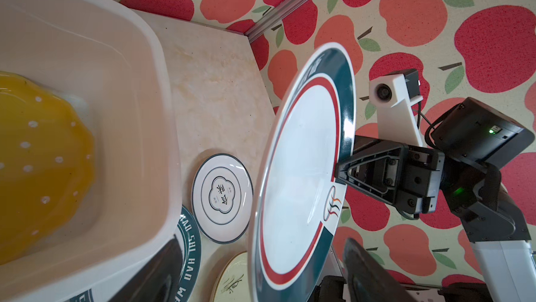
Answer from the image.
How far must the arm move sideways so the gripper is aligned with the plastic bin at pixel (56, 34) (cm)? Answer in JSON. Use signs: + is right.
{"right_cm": -21.1}
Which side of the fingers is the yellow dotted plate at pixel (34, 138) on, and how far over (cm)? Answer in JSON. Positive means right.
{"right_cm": -26.8}
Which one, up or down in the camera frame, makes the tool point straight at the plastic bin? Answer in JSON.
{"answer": "up"}
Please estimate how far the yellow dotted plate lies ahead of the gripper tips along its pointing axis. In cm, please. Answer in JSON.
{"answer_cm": 15.3}
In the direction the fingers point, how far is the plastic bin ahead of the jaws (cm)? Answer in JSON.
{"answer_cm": 17.1}
